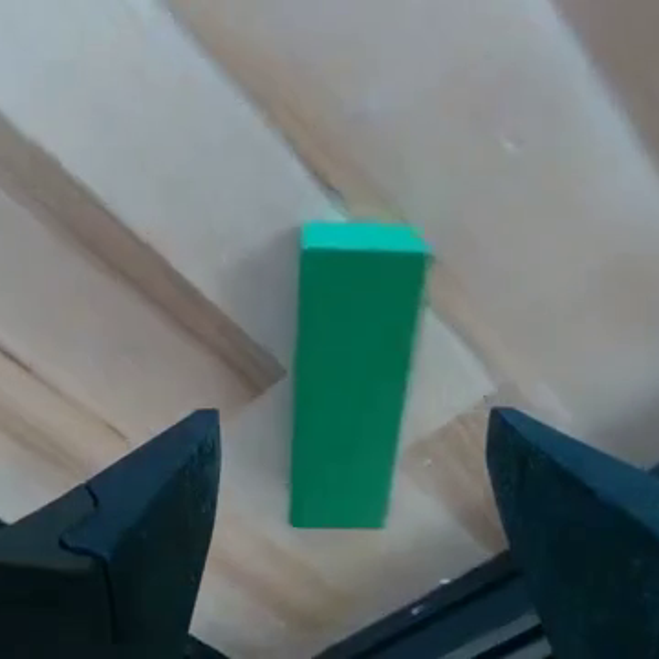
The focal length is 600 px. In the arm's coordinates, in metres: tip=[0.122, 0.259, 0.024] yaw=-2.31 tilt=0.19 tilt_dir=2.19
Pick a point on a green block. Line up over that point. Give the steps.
Green block: at (363, 259)
Where the gripper would land: (358, 354)
Error right in the picture ≈ 0.000 m
Error up in the picture ≈ 0.023 m
Picture right, in the arm's axes = (cos(yaw), sin(yaw)) = (cos(-2.31), sin(-2.31)) = (-0.674, -0.739)
Picture up, in the arm's axes = (-sin(yaw), cos(yaw)) = (0.739, -0.674)
Move = error right · picture right + error up · picture up = 0.000 · (-0.674, -0.739) + 0.023 · (0.739, -0.674) = (0.017, -0.016) m
Goal = tip + move = (0.122, 0.259) + (0.017, -0.016) = (0.139, 0.243) m
Length of the move = √(0.017² + (-0.016)²) = 0.023 m
Lined up already (within 0.02 m)? 0.023 ≥ 0.02, so no
